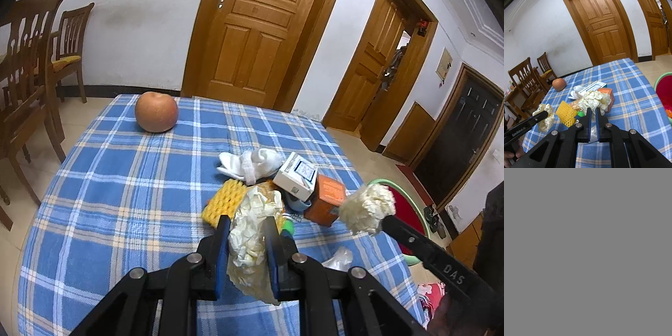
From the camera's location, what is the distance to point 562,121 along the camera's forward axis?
8.39 inches

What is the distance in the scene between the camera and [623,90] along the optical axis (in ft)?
0.79

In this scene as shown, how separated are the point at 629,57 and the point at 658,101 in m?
1.74

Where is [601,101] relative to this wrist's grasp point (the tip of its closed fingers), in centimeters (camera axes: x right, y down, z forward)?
(1.3, -1.6, 0.3)

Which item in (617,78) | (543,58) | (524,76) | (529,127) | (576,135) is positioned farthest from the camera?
(543,58)

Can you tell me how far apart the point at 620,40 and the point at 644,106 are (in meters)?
1.67

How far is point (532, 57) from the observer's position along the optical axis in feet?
5.84

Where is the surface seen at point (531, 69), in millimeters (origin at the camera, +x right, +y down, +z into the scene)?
(-782, -212, 888)

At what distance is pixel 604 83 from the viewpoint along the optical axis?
0.861ft

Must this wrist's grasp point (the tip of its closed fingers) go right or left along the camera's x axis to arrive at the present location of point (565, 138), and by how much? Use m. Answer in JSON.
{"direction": "left", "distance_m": 0.028}

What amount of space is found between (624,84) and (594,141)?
0.677ft

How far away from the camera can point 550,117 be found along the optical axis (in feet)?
0.54

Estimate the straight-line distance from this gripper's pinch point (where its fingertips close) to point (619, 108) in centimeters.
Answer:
10.6

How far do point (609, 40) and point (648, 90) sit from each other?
1.62 meters

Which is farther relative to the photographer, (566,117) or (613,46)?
(613,46)

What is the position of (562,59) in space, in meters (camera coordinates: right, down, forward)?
(-0.605, -0.572, 1.724)

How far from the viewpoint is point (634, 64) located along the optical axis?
33.0cm

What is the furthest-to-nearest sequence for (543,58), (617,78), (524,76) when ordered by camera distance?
(543,58) > (524,76) > (617,78)

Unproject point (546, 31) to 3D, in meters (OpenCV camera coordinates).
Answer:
(-0.941, -1.201, 1.325)

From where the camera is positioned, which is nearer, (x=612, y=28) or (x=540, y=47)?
(x=612, y=28)

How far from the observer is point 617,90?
250 millimetres

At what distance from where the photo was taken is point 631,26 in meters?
0.99

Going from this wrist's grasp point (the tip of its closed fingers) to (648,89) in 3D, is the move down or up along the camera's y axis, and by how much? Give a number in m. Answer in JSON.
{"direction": "up", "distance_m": 0.033}

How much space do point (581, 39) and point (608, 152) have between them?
5.345ft

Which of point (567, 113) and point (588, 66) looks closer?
point (567, 113)

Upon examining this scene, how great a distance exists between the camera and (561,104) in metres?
0.25
